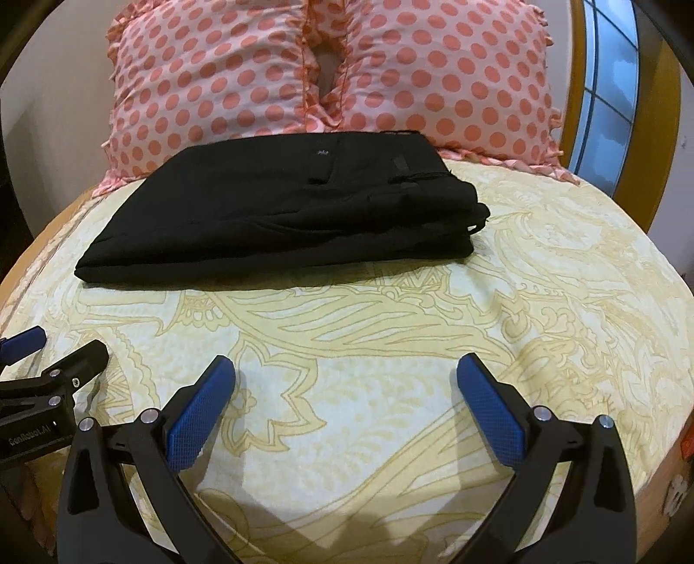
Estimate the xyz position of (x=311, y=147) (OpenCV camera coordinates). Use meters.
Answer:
(-0.036, -0.140, 0.251)

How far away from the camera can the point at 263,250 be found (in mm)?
142

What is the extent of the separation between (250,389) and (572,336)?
175mm

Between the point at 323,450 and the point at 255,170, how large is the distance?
0.225m

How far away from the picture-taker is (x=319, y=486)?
0.077 metres

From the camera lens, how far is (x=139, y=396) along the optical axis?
0.311ft

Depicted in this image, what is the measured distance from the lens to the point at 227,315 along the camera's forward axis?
13.6 cm

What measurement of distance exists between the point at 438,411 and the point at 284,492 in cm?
6.9

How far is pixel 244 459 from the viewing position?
0.271 feet

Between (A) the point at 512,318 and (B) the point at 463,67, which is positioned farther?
(B) the point at 463,67

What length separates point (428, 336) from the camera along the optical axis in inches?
4.93

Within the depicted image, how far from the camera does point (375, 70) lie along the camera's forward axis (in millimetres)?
301

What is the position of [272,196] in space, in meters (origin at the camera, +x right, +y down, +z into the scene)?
(-0.053, -0.062, 0.180)

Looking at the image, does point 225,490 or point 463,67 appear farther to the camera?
point 463,67

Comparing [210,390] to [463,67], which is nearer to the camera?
[210,390]

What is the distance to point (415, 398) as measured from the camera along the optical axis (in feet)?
0.337

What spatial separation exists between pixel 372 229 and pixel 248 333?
8.5 centimetres
